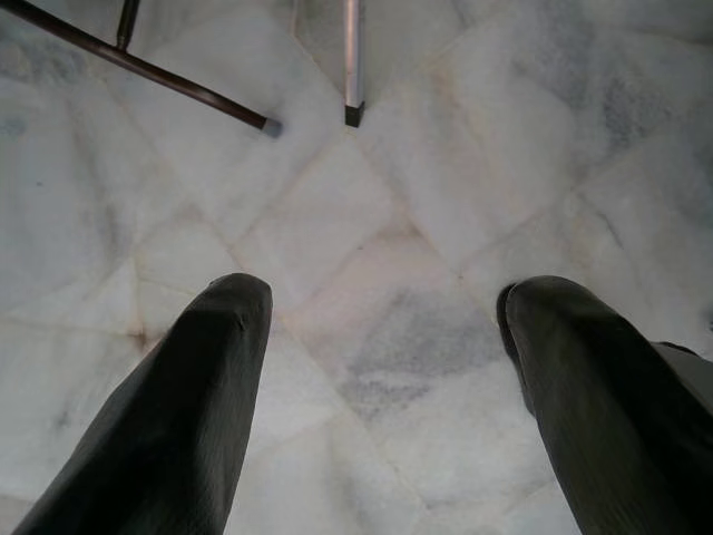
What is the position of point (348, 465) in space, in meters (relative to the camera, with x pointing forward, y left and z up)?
(0.680, 0.020, -0.296)

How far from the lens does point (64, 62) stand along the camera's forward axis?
31.05 inches

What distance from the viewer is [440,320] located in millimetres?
651

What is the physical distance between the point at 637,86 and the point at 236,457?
720 millimetres

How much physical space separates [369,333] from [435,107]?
0.343m

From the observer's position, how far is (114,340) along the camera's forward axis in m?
0.759

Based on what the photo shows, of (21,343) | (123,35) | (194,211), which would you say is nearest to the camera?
(123,35)

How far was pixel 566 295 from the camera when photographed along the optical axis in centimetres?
8.4

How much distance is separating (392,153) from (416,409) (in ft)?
1.232

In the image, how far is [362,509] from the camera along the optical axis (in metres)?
0.678

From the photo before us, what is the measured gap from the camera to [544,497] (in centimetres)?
63.2

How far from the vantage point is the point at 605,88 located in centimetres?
61.5

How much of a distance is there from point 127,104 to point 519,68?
24.64 inches

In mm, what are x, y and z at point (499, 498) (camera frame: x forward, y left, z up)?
(643, -197, -328)

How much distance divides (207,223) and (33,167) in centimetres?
37.4

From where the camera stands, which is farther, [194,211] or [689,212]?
[194,211]

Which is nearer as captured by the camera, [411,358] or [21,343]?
[411,358]

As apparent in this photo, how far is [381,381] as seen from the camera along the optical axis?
2.191ft

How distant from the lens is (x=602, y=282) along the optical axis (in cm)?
61.7

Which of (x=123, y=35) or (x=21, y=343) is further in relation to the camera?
(x=21, y=343)

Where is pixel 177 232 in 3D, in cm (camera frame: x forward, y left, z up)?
(72.4, 29.5, 5.9)

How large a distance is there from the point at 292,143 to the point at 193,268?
0.252m

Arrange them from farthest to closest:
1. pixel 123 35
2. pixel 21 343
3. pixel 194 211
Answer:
pixel 21 343 > pixel 194 211 > pixel 123 35
